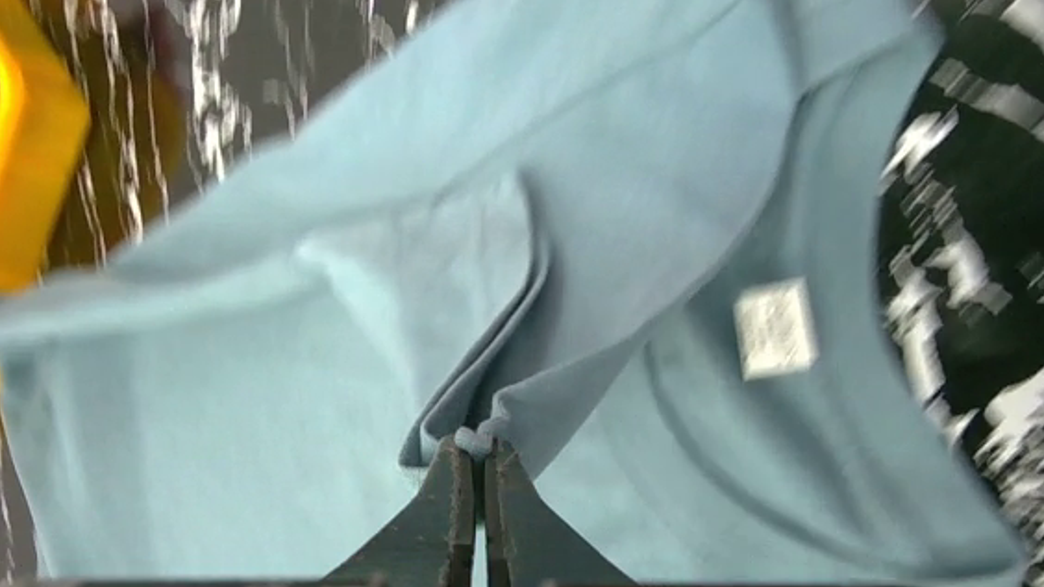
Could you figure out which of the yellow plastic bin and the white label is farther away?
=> yellow plastic bin
